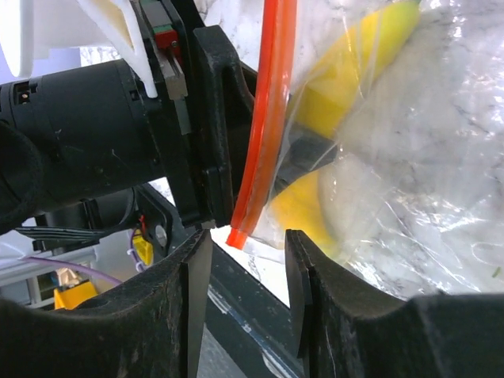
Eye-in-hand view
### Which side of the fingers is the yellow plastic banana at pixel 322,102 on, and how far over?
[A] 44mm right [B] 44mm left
A

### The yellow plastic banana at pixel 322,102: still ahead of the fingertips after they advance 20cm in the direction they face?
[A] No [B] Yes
A

